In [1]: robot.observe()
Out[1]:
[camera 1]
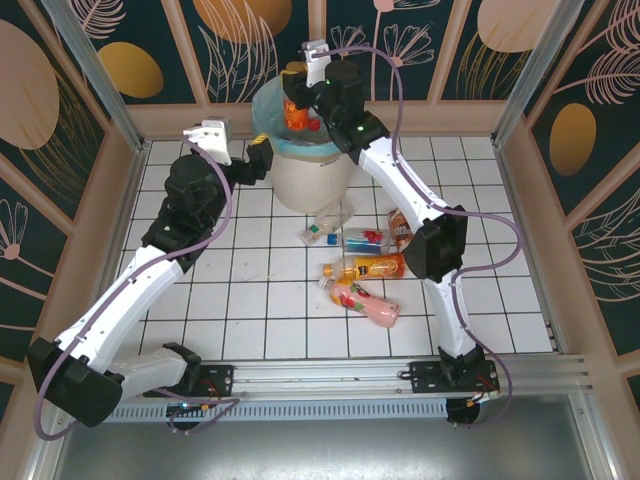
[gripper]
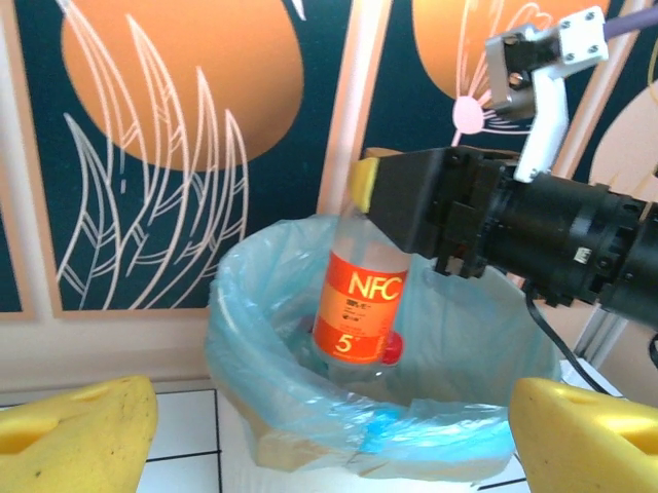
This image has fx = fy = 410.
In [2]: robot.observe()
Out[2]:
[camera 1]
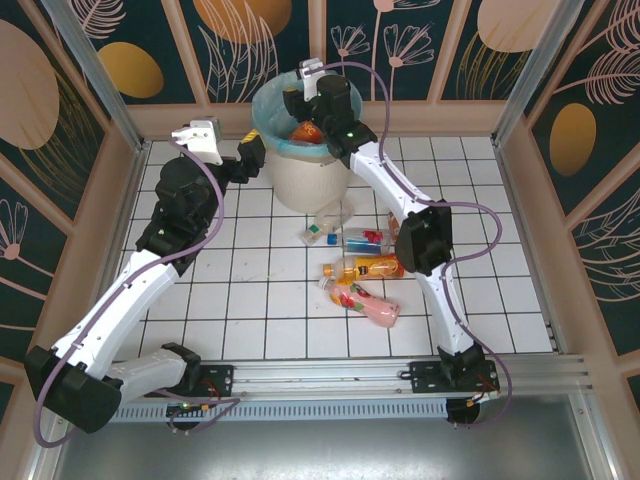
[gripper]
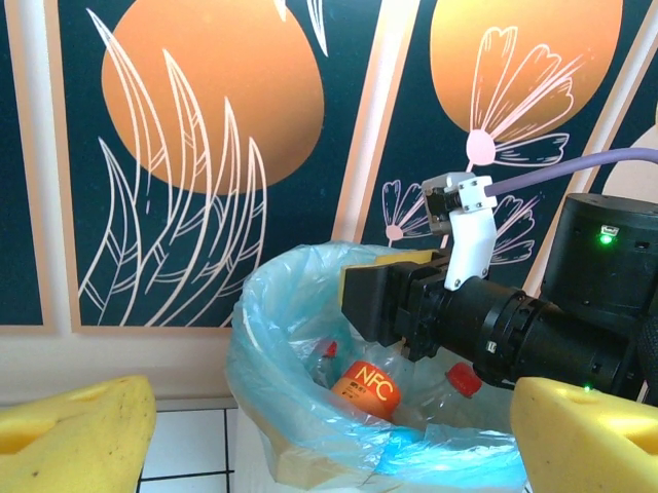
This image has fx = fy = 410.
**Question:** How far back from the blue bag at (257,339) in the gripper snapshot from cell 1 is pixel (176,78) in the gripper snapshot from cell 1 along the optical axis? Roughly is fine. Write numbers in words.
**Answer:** sixteen centimetres

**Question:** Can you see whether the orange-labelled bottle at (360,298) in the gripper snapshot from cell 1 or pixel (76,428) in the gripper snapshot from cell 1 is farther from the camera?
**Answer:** the orange-labelled bottle at (360,298) in the gripper snapshot from cell 1

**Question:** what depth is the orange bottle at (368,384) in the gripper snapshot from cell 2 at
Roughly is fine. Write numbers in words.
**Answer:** thirty-seven centimetres

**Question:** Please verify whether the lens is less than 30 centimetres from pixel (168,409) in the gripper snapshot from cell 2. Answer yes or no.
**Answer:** no

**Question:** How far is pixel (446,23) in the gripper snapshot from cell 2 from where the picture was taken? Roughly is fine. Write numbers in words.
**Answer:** forty-six centimetres

